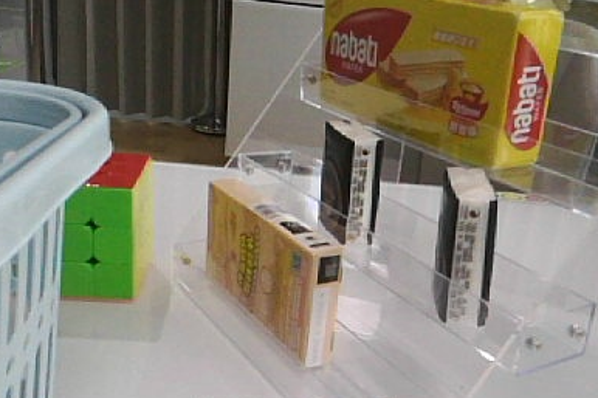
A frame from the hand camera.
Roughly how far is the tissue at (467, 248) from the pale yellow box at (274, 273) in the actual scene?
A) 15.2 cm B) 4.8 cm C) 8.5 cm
A) 15.2 cm
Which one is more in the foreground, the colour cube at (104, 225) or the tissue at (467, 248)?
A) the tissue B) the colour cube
A) the tissue
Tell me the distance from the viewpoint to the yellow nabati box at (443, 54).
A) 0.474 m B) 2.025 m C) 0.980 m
A) 0.474 m
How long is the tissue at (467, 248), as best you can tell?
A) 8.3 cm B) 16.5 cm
A) 8.3 cm
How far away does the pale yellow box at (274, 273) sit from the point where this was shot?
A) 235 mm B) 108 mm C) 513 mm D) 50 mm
C) 513 mm
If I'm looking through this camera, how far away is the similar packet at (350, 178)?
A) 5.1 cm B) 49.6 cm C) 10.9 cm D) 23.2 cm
B) 49.6 cm
